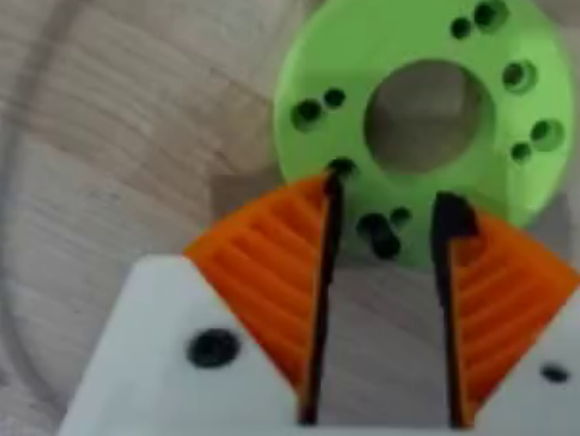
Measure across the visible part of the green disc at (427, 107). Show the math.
Real span ~ 8.7 cm
Edge pixels: (279, 165), (566, 54)
Apparent span = sqrt((566 - 279)**2 + (165 - 54)**2) = 308 px
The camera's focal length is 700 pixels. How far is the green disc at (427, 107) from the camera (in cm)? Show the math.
Distance = focal length * real span / apparent span = 700 * 8.7 / 308 = 19.8 cm
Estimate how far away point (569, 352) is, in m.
0.134
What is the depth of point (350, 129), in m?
0.196
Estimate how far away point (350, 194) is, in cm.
19.9
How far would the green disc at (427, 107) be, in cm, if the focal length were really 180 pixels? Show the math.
Distance = focal length * real span / apparent span = 180 * 8.7 / 308 = 5.1 cm
